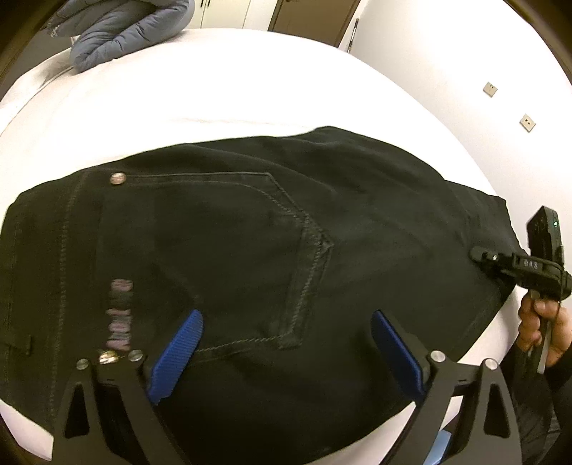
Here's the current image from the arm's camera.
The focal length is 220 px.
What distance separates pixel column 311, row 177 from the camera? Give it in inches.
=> I'd estimate 6.8 inches.
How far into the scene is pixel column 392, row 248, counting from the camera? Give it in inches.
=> Approximately 6.5 inches.
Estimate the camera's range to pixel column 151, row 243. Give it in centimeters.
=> It's 11.9 centimeters away.
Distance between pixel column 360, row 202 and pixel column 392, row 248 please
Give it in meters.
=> Close to 0.048 meters.
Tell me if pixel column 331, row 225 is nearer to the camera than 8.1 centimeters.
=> nope
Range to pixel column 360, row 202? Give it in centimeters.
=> Maybe 17.7 centimeters.
